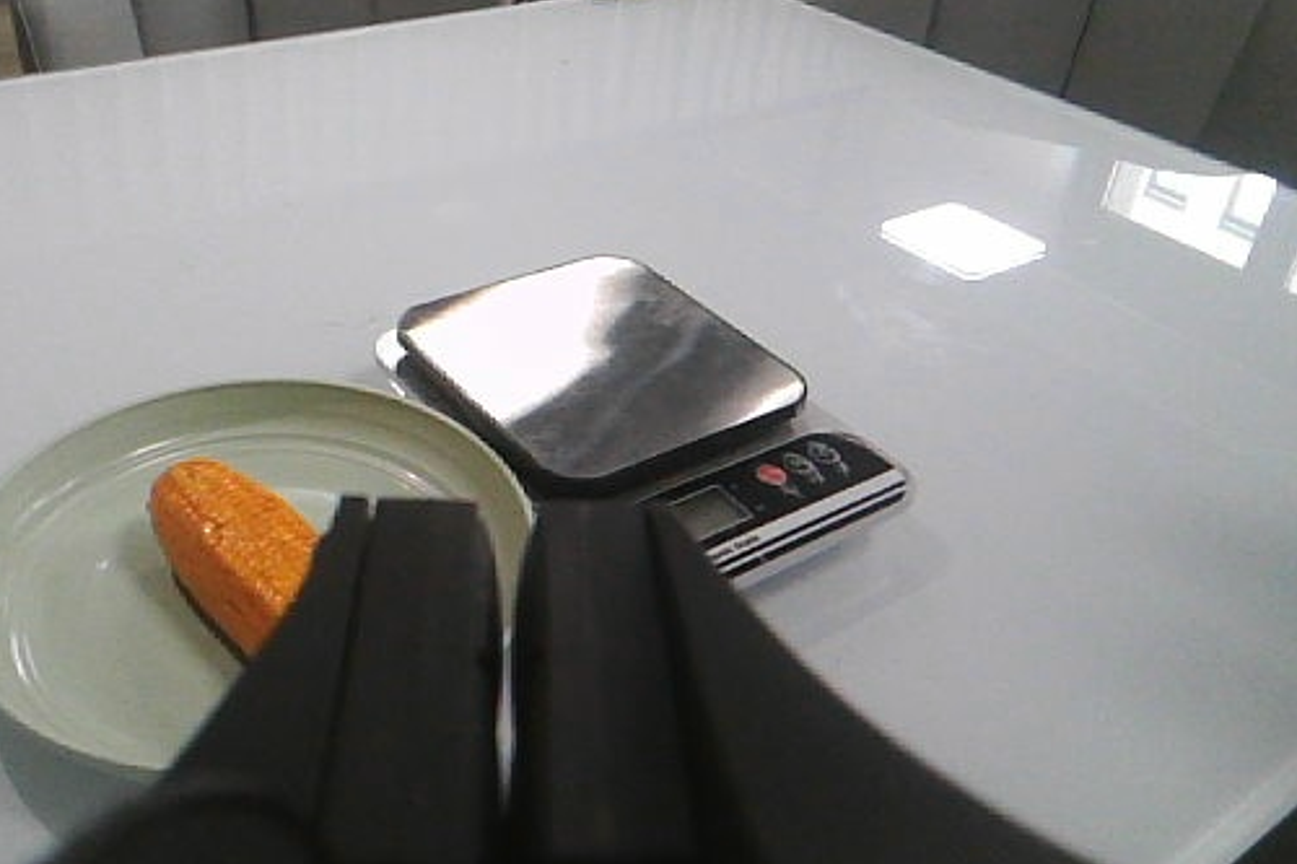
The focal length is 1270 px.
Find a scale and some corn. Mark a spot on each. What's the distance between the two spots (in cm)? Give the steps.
Scale: at (610, 387), depth ~ 52.4 cm
Corn: at (237, 543), depth ~ 41.9 cm
Gap across the image ~ 13.8 cm
Depth gap = 52.4 - 41.9 = 10.5 cm
Straight-line distance = sqrt(gap across the image**2 + depth gap**2) = sqrt(13.8**2 + 10.5**2) = 17.3 cm
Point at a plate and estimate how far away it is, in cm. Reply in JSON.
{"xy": [76, 631], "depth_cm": 42.8}
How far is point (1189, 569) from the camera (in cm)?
50.6
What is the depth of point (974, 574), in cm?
49.5
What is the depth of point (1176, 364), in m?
0.641
